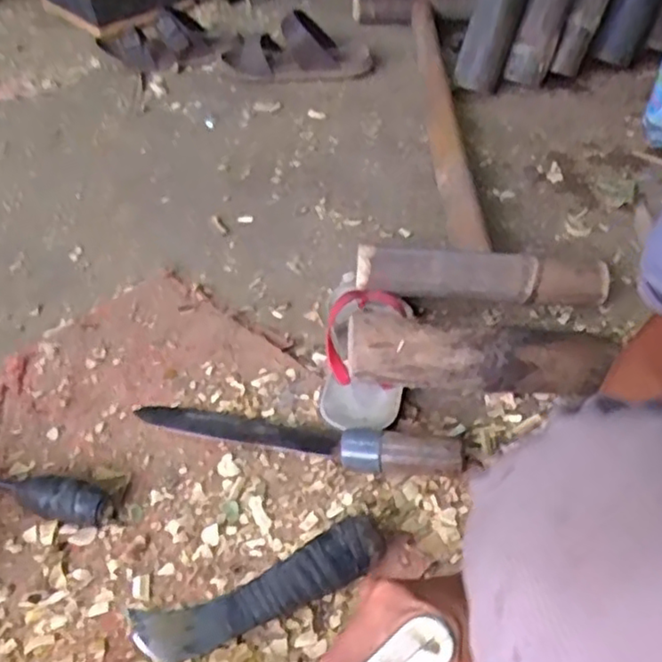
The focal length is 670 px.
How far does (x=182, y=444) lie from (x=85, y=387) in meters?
0.13

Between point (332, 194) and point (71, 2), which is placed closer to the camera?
point (332, 194)

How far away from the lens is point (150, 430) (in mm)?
631

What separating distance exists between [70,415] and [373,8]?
2.919ft

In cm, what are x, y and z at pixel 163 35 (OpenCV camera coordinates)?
(-27.0, -47.1, 112.3)

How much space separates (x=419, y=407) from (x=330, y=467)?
4.53 inches

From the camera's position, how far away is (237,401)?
2.144 ft

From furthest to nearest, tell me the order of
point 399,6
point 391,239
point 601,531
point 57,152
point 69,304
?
point 399,6 > point 57,152 > point 391,239 > point 69,304 > point 601,531

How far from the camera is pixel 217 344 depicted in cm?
71.8

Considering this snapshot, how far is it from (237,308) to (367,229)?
200 millimetres

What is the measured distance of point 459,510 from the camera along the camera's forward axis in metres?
0.56

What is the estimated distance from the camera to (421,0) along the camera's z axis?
1175mm

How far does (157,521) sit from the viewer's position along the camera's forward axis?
560 millimetres

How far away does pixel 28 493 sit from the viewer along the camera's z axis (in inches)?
22.03

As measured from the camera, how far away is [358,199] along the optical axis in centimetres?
89.5

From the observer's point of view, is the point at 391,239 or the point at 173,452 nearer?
the point at 173,452

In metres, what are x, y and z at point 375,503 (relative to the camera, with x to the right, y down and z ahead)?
(0.038, 0.150, 0.571)

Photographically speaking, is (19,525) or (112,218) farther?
(112,218)

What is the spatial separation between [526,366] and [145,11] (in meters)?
0.91

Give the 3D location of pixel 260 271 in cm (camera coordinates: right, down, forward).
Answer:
(-8.3, -6.7, 79.3)

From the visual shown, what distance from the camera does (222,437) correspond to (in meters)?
0.61

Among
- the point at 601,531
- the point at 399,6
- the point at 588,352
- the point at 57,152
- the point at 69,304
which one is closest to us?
the point at 601,531

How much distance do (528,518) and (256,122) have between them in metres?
0.92
